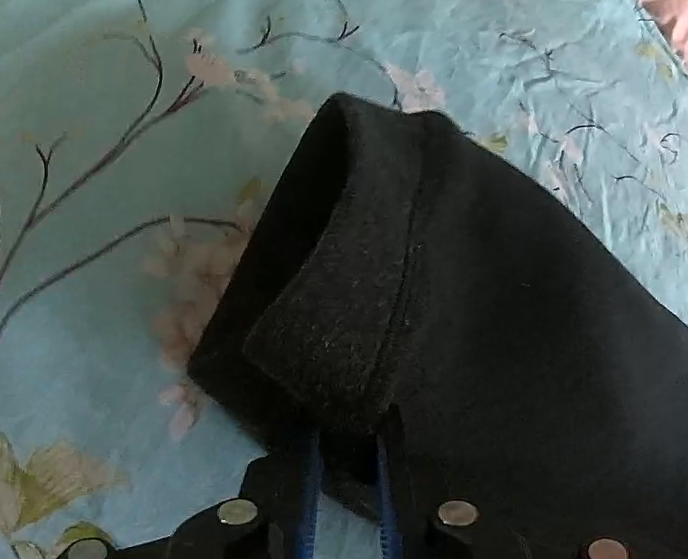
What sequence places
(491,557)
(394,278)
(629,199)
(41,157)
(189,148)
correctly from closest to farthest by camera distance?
1. (491,557)
2. (394,278)
3. (41,157)
4. (189,148)
5. (629,199)

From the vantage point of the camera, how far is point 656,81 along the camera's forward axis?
0.447 meters

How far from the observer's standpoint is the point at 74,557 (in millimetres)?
60

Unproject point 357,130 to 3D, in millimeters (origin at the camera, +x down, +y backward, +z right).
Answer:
(-42, -137, 4)

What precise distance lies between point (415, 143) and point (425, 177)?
0.013 metres

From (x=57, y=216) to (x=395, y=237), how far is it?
4.27 inches

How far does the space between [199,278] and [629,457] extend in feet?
0.559

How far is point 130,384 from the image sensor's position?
0.130 metres

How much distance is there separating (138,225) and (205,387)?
0.059 metres

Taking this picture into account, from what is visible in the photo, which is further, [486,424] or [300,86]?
[300,86]

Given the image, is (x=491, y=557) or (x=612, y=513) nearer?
(x=491, y=557)

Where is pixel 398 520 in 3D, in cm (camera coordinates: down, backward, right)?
(4.0, -7.5, 0.9)

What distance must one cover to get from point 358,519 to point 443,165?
0.112m

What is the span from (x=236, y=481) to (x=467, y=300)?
0.084m

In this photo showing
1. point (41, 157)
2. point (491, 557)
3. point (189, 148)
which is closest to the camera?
point (491, 557)

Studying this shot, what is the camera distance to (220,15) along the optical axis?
22.4 cm

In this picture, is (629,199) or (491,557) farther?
(629,199)

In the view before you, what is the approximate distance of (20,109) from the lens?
151mm

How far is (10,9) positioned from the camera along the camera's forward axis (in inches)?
6.59

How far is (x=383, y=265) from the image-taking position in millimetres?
124

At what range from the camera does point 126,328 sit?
0.137 m

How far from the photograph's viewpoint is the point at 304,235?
0.444 feet

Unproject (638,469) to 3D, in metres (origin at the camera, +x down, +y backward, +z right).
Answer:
(0.075, -0.160, 0.117)
